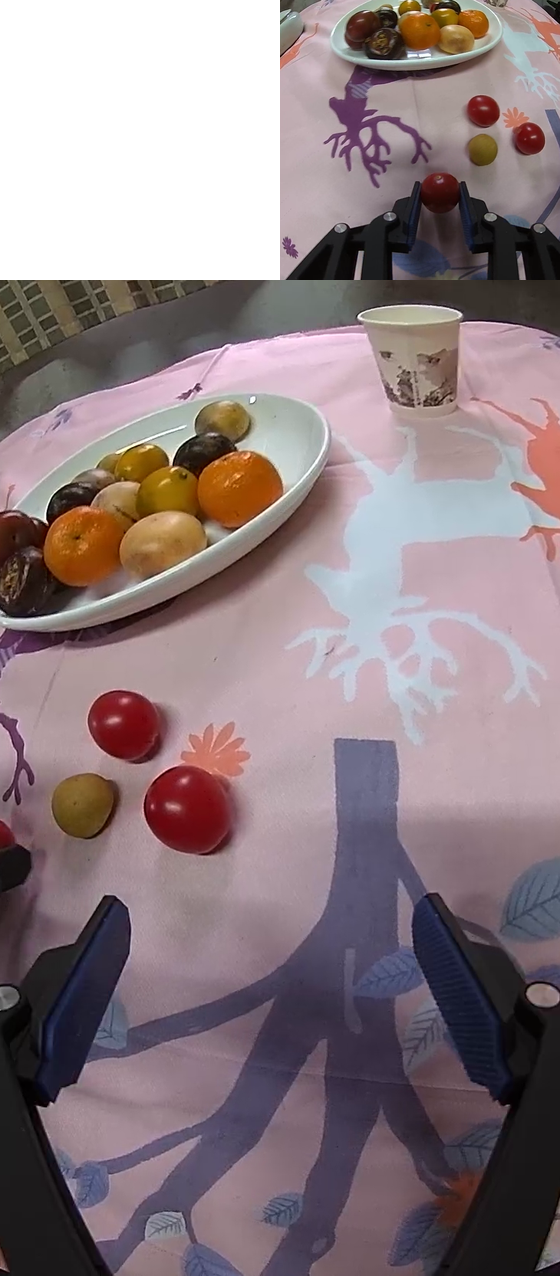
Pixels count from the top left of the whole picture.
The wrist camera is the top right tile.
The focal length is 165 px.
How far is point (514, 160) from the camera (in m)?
0.150
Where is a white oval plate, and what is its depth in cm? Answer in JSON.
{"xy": [482, 52], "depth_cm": 15.4}
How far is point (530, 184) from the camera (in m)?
0.143
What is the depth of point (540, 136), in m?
0.135
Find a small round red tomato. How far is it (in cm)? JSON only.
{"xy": [439, 196], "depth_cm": 10.3}
